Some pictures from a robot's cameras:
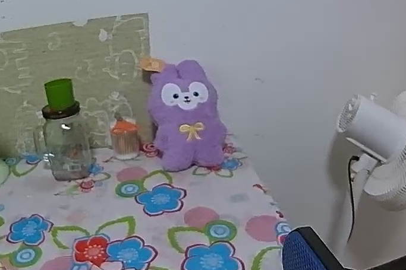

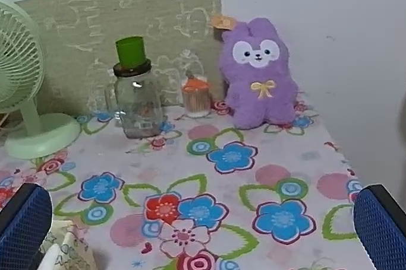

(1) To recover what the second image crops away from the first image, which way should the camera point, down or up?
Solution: up
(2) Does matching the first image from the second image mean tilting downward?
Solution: no
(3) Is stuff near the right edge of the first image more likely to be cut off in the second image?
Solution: yes
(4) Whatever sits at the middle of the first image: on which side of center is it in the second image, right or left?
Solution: right
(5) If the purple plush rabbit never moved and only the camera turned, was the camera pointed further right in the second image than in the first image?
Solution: no
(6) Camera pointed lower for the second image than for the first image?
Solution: yes
